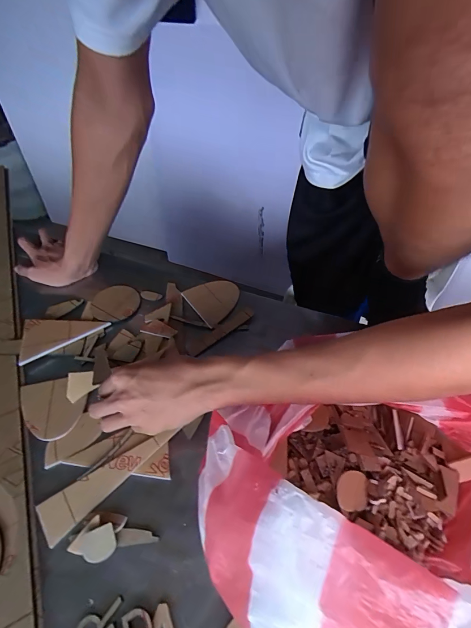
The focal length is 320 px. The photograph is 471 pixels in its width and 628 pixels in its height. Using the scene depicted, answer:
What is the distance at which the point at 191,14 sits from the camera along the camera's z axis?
0.945 meters

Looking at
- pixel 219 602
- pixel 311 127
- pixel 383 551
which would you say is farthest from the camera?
pixel 311 127

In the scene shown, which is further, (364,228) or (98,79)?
(364,228)

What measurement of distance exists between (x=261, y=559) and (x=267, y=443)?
0.386 feet

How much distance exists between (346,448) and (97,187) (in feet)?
1.290

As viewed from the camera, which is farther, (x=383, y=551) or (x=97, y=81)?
(x=97, y=81)

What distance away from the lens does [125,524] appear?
0.308 meters

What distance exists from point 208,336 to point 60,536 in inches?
10.18

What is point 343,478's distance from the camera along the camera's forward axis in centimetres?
27.9

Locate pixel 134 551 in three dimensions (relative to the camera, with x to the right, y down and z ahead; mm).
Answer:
(-94, 220, 295)

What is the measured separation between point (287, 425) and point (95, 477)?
20.7 centimetres

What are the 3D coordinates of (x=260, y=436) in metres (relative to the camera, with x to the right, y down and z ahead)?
(0.024, 0.118, 0.306)

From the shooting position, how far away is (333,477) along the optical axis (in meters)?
0.290

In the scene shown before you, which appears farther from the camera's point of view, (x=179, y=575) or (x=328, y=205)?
(x=328, y=205)

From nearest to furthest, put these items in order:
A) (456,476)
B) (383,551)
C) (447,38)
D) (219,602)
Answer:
(447,38) < (383,551) < (219,602) < (456,476)

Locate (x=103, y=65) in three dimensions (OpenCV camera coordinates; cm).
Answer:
(-12.4, -23.2, 29.8)

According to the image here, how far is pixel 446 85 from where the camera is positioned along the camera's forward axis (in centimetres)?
11.0

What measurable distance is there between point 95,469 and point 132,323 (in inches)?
7.60

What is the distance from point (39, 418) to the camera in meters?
0.369

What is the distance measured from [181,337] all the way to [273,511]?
27.9cm

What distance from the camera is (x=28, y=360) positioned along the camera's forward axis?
417mm

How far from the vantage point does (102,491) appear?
1.068ft

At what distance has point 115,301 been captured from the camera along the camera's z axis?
47.8cm
